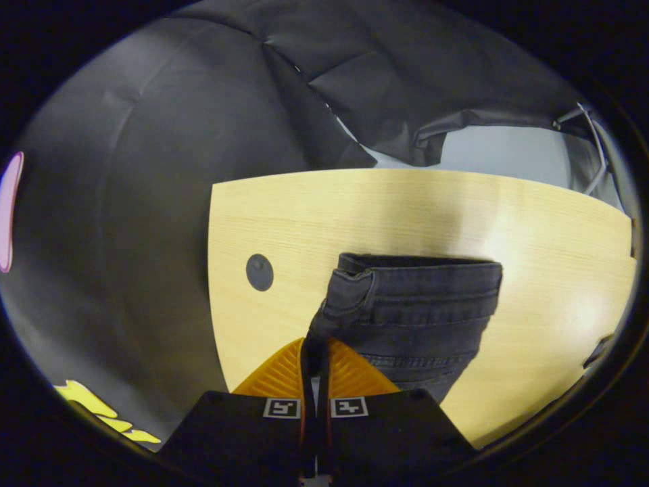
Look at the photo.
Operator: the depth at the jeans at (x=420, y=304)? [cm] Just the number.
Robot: 16.2
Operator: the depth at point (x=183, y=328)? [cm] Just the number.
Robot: 29.6
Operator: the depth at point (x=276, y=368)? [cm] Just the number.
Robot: 9.6
